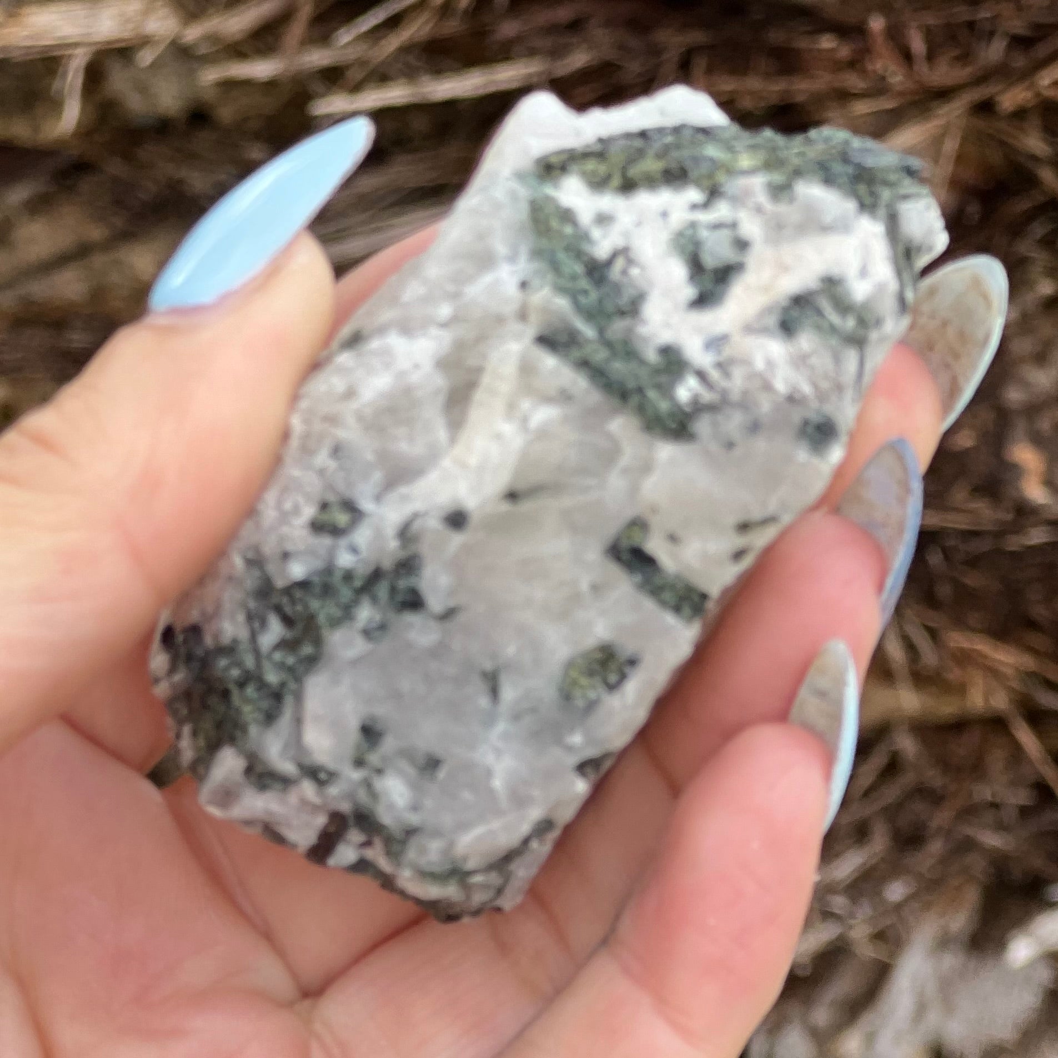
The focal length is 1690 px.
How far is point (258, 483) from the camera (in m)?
0.187
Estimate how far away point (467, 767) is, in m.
0.184
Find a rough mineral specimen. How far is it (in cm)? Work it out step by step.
Location: (535, 481)
Endpoints: (269, 837), (815, 133)
Apparent span = √((815 - 269)² + (837 - 133)²) = 891 px
Real span ≈ 9.6 cm
Distance = focal length · real span / apparent span = 1690 · 9.6 / 891 = 18.2 cm
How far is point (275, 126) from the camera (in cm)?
26.1
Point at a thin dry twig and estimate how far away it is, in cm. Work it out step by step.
Location: (451, 85)
Endpoints: (309, 110), (597, 59)
Apparent span = √((597 - 309)² + (110 - 59)²) = 292 px
Real span ≈ 4.3 cm
Distance = focal length · real span / apparent span = 1690 · 4.3 / 292 = 24.9 cm
